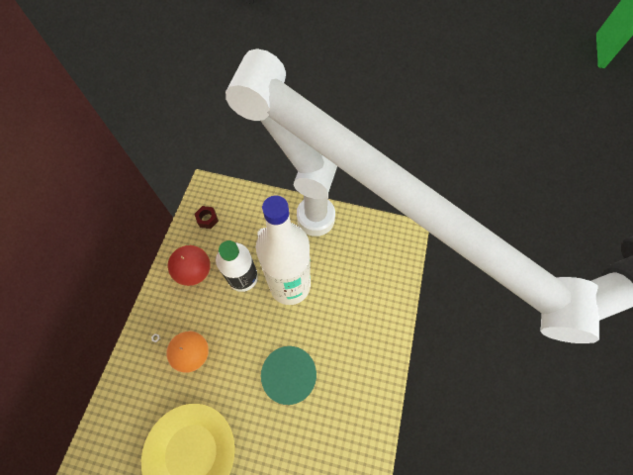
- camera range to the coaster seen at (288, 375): 0.648 meters
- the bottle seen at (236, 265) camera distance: 0.617 meters
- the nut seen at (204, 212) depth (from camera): 0.765 meters
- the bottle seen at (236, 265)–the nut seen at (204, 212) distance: 0.200 meters
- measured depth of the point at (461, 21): 2.207 meters
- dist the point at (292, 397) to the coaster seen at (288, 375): 0.035 meters
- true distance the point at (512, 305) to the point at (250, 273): 1.263 meters
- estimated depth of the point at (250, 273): 0.662 meters
